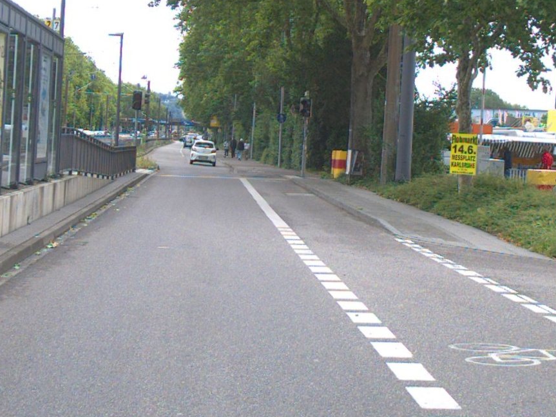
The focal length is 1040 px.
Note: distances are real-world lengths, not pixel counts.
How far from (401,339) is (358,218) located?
44.2ft

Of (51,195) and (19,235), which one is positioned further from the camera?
(51,195)

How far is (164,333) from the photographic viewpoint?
322 inches

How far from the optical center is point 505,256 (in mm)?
15729

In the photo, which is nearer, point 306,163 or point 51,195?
point 51,195

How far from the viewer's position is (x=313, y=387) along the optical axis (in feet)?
21.7

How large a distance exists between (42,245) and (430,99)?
77.9 feet

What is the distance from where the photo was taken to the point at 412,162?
3379 cm

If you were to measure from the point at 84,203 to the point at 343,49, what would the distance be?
27130 mm

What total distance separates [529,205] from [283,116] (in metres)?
43.6

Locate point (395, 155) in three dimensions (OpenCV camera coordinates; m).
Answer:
(3.81, -1.66, 33.82)

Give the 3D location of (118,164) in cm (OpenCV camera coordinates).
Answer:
(-510, -134, 3305)

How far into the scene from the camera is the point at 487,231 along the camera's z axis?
64.9 feet

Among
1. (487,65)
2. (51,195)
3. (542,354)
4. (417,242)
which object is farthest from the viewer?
(487,65)

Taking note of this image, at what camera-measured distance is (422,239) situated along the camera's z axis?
1744 centimetres

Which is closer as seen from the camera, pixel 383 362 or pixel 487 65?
pixel 383 362

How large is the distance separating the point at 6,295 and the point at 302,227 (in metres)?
9.17

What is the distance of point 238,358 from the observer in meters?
7.31

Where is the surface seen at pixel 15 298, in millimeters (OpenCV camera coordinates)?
(-2457, 798, 9728)

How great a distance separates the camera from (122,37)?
115 feet

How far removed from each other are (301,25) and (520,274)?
32.4 meters

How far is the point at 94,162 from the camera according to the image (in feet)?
85.6

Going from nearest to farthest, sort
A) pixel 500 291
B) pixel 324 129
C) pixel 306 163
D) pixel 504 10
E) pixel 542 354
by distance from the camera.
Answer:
pixel 542 354
pixel 500 291
pixel 504 10
pixel 306 163
pixel 324 129
